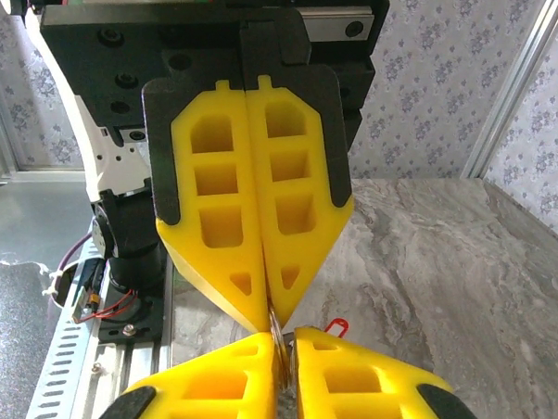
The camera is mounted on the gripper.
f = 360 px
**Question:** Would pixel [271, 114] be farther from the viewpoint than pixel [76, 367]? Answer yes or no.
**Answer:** No.

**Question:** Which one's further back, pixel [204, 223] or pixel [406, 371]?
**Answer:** Pixel [204, 223].

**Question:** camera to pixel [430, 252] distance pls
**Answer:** ~61.2 cm.

